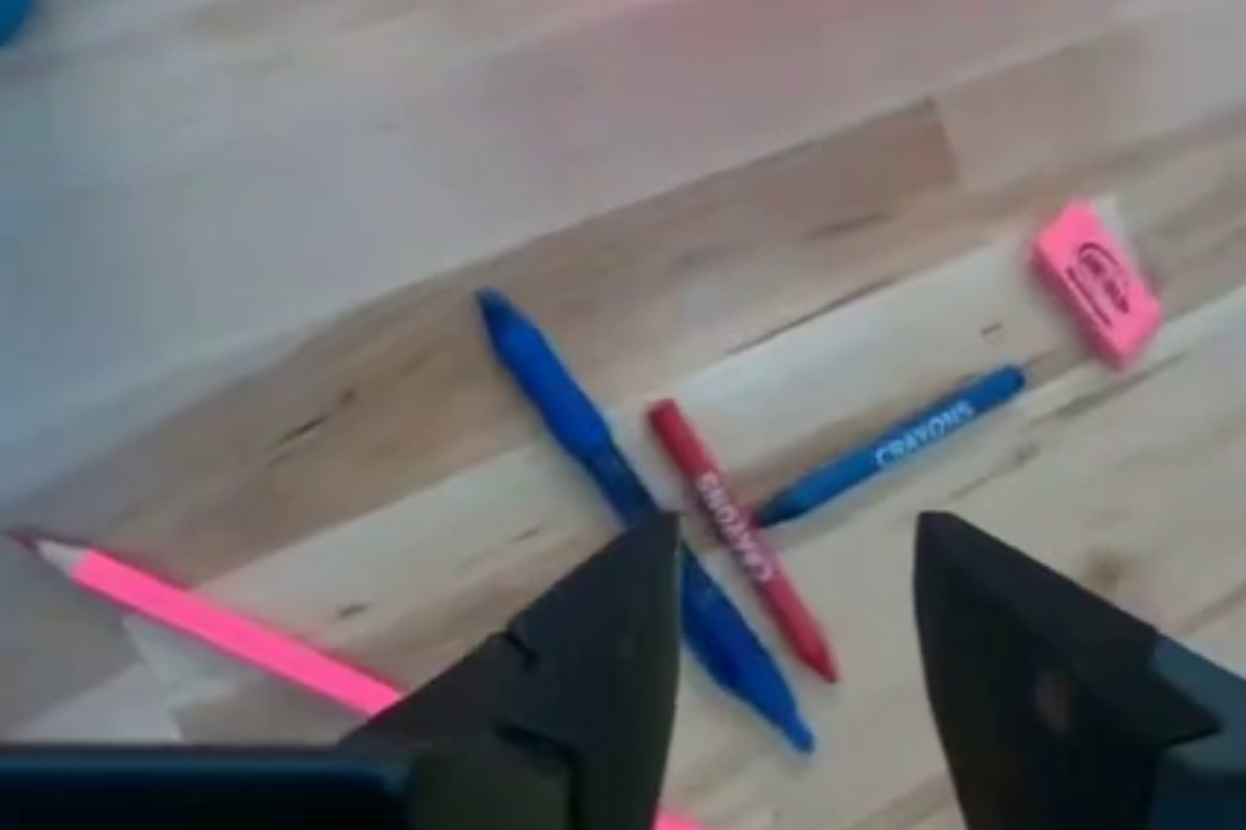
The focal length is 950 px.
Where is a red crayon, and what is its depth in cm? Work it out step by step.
Location: (743, 535)
Endpoints: (653, 402), (832, 681)
Size in the image = √((832 − 653)² + (681 − 402)²) = 331 px
Actual size ≈ 8.8 cm
Distance = focal length × actual size ÷ size in the image = 950 × 8.8 ÷ 331 = 25.3 cm
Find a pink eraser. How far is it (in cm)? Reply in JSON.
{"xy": [1100, 277], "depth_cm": 27.9}
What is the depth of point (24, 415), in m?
0.194
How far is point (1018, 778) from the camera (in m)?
0.079
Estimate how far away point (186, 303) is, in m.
0.204
